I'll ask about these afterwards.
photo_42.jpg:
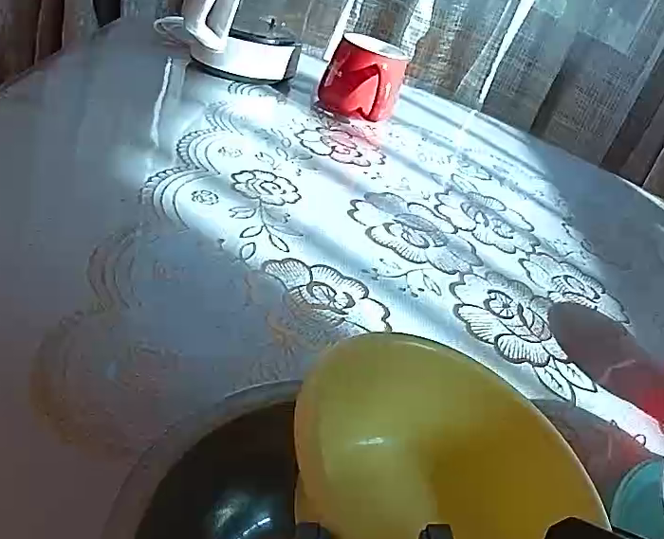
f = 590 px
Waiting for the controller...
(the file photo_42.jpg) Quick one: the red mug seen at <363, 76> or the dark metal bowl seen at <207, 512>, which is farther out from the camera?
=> the red mug
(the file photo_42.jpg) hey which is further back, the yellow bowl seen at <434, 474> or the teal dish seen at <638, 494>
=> the teal dish
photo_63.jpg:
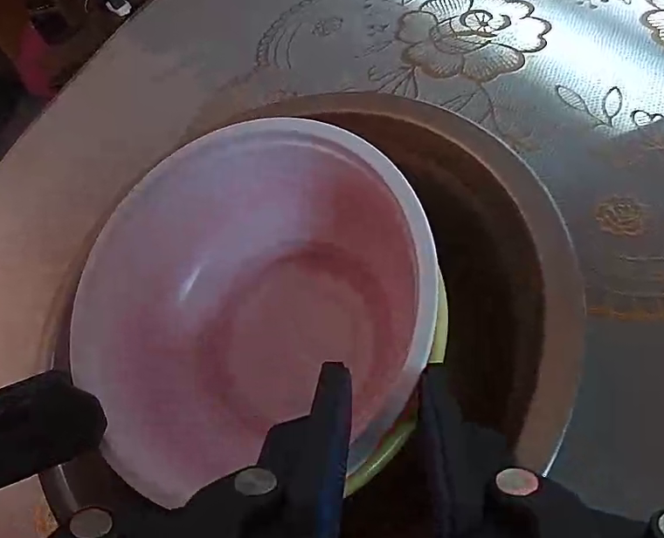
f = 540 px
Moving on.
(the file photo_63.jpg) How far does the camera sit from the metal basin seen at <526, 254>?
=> about 0.134 m
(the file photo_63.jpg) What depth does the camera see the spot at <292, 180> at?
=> about 0.168 m
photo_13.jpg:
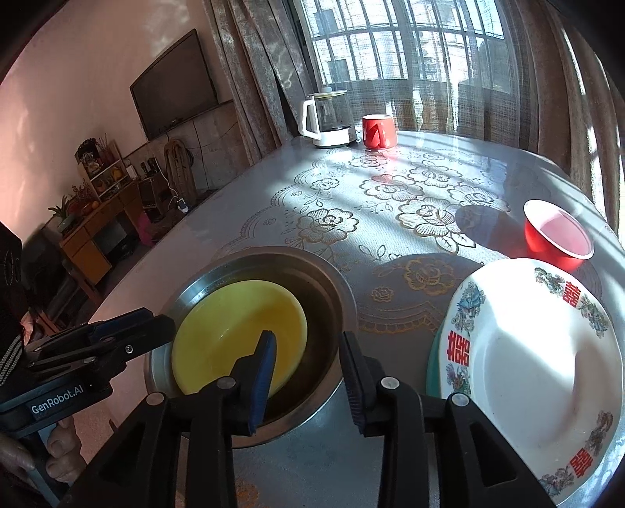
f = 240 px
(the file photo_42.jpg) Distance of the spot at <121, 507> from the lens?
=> about 0.156 m
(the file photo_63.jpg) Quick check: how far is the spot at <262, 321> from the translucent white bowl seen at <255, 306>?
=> about 0.006 m
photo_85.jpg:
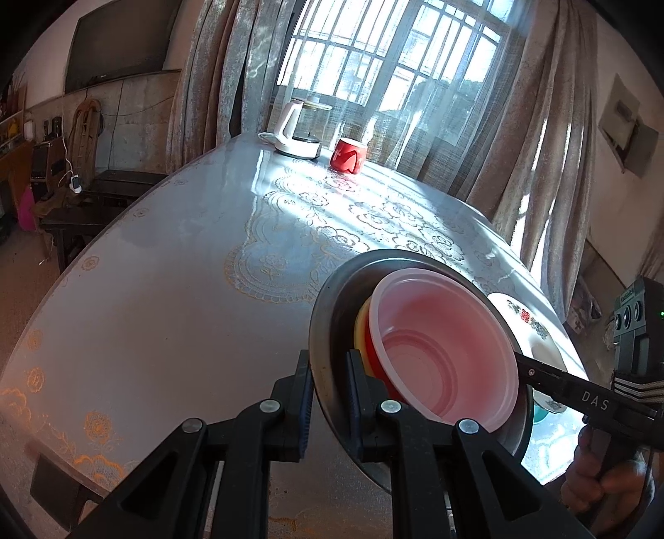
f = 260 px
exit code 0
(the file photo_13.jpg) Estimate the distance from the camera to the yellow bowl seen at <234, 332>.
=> about 0.208 m
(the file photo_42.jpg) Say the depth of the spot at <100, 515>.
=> about 0.202 m
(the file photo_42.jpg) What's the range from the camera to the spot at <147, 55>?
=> about 0.662 m
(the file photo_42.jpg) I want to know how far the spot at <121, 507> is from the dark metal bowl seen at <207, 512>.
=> about 0.038 m
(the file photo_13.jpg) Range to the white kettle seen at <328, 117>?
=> about 0.578 m
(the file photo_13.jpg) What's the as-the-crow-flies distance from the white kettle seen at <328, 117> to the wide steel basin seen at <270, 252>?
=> about 0.561 m
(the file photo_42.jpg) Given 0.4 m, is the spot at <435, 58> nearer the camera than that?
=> no
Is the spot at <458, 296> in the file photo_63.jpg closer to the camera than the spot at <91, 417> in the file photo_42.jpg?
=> yes
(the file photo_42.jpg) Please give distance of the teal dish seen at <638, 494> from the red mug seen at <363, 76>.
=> about 0.497 m
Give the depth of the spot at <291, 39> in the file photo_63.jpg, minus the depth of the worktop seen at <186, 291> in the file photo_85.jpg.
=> 0.095 m
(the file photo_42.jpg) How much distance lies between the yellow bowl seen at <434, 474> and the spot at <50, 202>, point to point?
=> about 0.313 m
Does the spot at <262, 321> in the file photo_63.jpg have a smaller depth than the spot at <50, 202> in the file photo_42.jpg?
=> yes
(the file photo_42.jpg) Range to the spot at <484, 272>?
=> about 0.461 m
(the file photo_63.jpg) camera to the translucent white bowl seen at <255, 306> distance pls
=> about 0.184 m
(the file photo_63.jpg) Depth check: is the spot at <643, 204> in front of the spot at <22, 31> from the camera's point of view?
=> yes
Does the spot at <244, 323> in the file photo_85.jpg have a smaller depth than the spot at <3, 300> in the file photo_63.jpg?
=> yes
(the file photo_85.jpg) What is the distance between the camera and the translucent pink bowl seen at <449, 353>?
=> about 0.175 m
